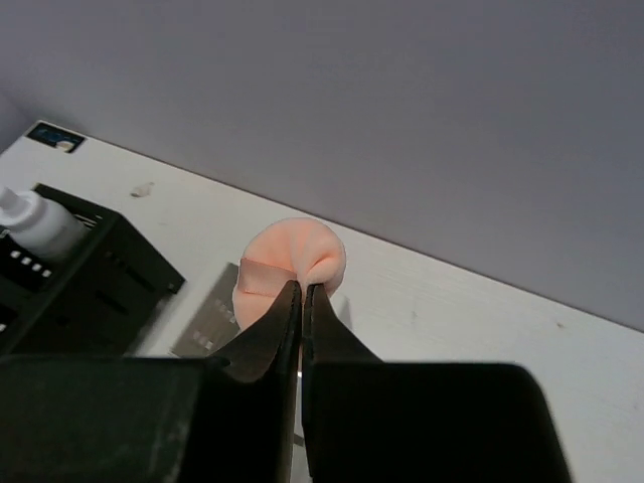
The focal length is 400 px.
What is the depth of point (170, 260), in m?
0.457
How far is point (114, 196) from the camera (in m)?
0.521
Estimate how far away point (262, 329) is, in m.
0.097
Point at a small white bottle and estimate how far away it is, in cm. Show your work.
Pixel: (38, 223)
Edge pixels: (18, 244), (49, 200)
Apparent size = √((49 − 18)² + (244 − 200)²) = 54 px
Actual size ≈ 4.2 cm
Distance = focal length × actual size ÷ apparent size = 400 × 4.2 ÷ 54 = 31.1 cm
